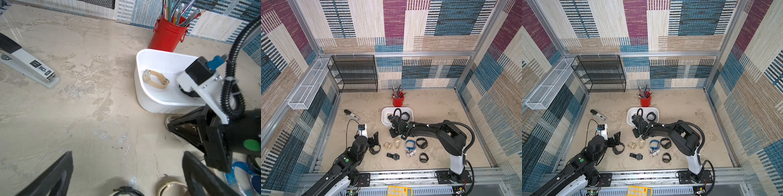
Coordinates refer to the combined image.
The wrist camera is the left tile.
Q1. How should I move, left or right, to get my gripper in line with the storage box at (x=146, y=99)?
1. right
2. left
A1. 1

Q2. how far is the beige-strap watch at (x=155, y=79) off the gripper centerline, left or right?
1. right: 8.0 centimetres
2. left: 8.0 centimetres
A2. 1

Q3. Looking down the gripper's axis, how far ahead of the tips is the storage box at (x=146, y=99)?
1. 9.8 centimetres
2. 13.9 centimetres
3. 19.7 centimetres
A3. 2

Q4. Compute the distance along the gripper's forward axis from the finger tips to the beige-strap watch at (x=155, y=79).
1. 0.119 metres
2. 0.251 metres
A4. 2

